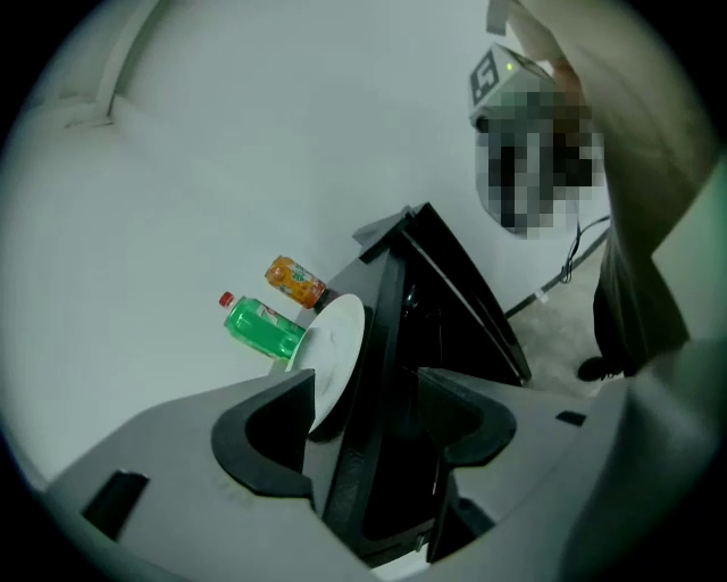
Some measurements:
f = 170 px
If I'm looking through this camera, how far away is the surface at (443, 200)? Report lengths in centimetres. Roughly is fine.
about 53 centimeters
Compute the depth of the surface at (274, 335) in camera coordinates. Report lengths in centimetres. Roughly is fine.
about 21 centimeters
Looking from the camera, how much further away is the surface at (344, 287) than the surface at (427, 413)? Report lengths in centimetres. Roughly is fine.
about 19 centimeters
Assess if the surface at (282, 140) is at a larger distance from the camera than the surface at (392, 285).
yes
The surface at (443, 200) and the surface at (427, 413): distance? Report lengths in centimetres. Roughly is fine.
about 63 centimeters
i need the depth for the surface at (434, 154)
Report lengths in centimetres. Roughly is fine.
about 44 centimeters
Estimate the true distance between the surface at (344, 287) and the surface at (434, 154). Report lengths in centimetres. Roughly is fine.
about 53 centimeters
